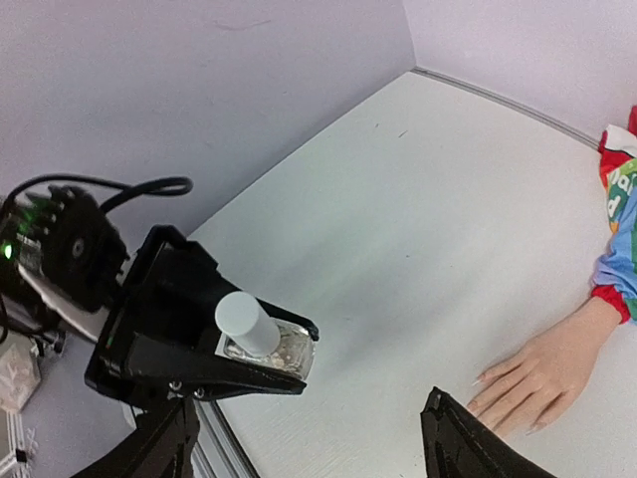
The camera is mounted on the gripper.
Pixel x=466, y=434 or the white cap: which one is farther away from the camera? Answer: the white cap
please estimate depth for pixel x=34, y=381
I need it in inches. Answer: 21.2 inches
